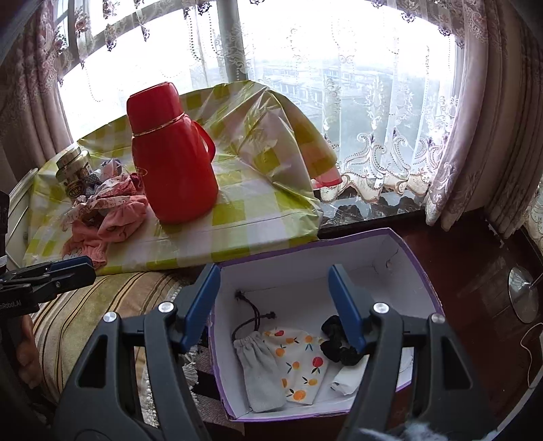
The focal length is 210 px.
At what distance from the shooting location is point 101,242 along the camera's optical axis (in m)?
0.304

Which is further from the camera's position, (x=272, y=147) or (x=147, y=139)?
(x=272, y=147)

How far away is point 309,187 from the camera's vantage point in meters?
0.366

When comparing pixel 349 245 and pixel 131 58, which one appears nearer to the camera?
pixel 349 245

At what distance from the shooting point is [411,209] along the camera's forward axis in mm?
1030

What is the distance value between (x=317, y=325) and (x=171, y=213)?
12.38 inches

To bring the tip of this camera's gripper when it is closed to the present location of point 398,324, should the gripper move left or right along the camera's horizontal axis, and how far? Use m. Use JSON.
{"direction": "right", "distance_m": 0.046}

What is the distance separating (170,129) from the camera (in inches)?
10.21

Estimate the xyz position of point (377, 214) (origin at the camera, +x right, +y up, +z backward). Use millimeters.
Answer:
(576, -21, -1073)

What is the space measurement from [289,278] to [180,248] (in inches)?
7.95

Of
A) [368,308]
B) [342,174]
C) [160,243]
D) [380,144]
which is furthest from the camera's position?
[342,174]

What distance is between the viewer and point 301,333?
306mm

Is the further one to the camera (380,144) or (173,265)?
(380,144)

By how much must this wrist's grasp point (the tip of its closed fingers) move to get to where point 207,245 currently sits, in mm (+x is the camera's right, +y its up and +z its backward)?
(-102, -15, -172)

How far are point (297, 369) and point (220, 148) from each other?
1.769ft

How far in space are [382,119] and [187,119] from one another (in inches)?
31.31

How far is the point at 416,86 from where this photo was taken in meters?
0.639

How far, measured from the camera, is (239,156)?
489 millimetres

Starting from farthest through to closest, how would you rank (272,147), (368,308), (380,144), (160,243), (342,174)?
(342,174), (380,144), (272,147), (160,243), (368,308)

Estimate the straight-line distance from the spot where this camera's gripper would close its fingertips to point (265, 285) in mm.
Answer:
267

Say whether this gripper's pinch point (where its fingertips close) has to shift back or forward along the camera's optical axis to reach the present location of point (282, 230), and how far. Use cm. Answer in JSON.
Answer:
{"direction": "forward", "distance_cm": 18.1}

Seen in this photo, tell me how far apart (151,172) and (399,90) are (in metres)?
0.935

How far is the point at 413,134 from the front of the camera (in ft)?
2.650

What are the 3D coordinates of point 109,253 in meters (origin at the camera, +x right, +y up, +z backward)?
(-0.314, -0.082, -0.298)

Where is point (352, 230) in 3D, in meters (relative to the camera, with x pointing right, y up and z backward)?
(0.408, -0.104, -1.047)

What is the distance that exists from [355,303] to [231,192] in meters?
0.348

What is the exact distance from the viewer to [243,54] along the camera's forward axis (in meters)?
0.626
